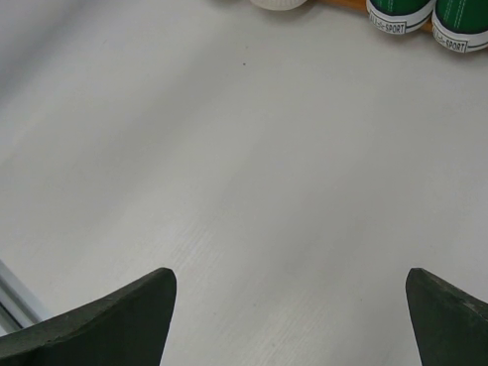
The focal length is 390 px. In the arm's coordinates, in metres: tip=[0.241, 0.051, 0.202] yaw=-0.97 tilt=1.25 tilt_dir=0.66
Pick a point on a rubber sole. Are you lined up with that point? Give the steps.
Rubber sole: at (459, 43)
Going straight down, the gripper lands at: (329, 334)
Offset right in the picture: about 0.130 m
Offset up in the picture: about 0.252 m
Picture right, in the arm's axes = (cos(yaw), sin(yaw)) = (cos(-0.97), sin(-0.97)) = (0.565, -0.825)
Picture up, in the arm's axes = (-sin(yaw), cos(yaw)) = (0.825, 0.565)
Move = offset right * picture right + offset up * picture up = 0.130 * (0.565, -0.825) + 0.252 * (0.825, 0.565) = (0.281, 0.035) m
New position = tip + move = (0.241, 0.051) + (0.281, 0.035) = (0.522, 0.086) m
Distance to move = sqrt(0.281^2 + 0.035^2) = 0.283 m
Lined up (within 0.02 m)? 0.283 >= 0.02, so no
